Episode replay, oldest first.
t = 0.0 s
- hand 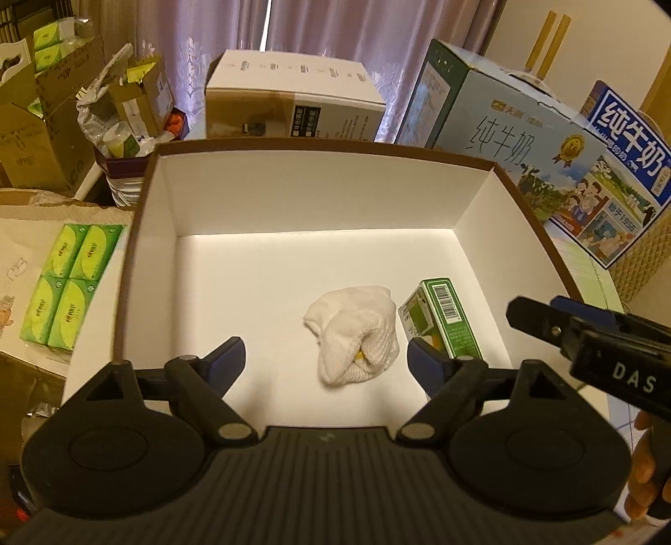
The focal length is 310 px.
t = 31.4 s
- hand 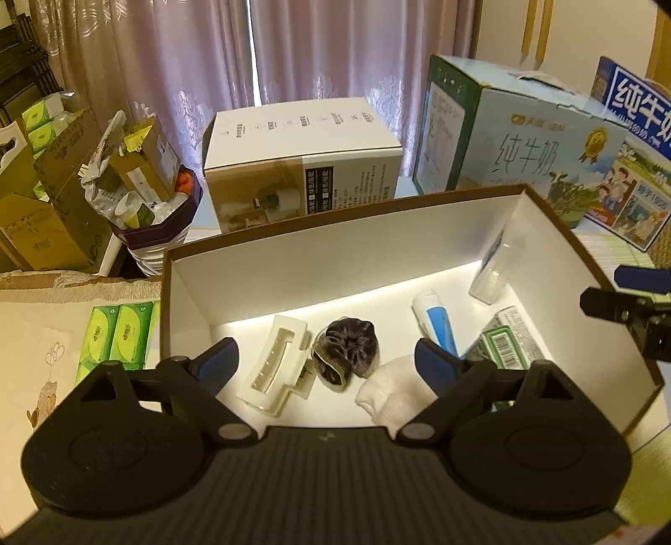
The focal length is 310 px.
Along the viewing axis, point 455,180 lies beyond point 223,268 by 71mm.
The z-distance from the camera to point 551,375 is 73mm.
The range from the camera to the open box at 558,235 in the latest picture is 238mm.
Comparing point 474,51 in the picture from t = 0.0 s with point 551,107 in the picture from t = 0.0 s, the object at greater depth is point 474,51 in the picture from t = 0.0 s.
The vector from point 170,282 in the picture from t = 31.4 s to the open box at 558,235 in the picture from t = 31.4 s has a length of 336mm.
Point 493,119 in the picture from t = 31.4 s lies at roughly 246mm from the camera.
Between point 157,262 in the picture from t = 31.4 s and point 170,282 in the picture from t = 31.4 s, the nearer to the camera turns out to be point 170,282 in the picture from t = 31.4 s.
